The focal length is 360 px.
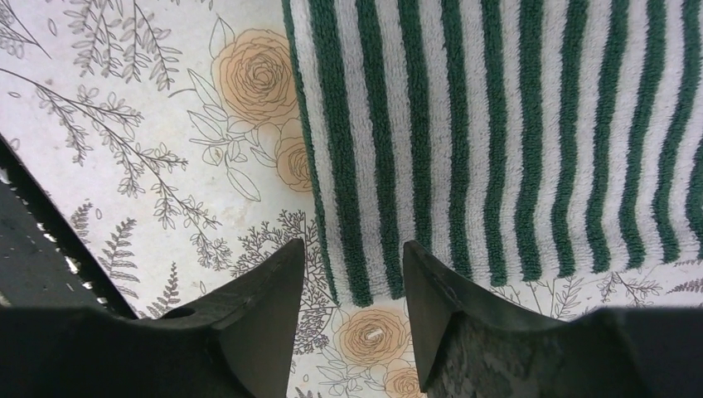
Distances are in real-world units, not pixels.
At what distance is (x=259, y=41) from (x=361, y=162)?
2.61 inches

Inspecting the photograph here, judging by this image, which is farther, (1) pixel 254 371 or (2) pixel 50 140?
(2) pixel 50 140

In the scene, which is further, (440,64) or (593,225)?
(593,225)

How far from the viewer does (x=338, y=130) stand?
15.1 centimetres

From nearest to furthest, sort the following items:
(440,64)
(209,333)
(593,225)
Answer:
1. (209,333)
2. (440,64)
3. (593,225)

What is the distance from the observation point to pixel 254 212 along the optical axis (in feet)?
0.572

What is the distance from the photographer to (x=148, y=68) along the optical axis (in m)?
0.150

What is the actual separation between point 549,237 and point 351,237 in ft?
0.305

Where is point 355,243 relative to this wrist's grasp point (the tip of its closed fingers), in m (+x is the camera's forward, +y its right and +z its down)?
(0.019, 0.001, 0.001)

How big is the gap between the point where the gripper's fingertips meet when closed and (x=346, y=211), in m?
0.020

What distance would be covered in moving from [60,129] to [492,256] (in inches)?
7.95

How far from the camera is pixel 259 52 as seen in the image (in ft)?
0.497

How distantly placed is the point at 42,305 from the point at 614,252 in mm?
283

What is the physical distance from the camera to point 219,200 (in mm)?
171

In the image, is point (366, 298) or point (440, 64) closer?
point (440, 64)

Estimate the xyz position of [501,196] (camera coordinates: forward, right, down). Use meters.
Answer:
(0.162, 0.066, -0.003)

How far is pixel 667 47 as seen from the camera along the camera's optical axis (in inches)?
5.64

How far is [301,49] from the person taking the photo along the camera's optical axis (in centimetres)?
14.0

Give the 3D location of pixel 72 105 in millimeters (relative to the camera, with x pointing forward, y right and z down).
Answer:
(153, -121, -42)

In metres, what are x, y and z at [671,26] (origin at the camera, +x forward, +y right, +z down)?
(0.141, 0.126, -0.070)

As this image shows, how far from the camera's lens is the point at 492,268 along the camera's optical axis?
0.555ft

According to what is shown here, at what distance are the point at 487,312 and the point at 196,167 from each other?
14.1cm

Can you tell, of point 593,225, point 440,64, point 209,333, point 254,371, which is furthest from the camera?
point 593,225

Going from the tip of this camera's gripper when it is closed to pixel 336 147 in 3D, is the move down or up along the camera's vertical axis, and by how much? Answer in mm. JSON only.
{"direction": "up", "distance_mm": 41}

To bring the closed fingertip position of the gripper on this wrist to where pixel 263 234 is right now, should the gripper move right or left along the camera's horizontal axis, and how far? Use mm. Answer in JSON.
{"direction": "left", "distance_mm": 45}

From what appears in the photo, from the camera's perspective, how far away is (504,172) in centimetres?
15.8

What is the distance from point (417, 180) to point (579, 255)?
0.086 metres
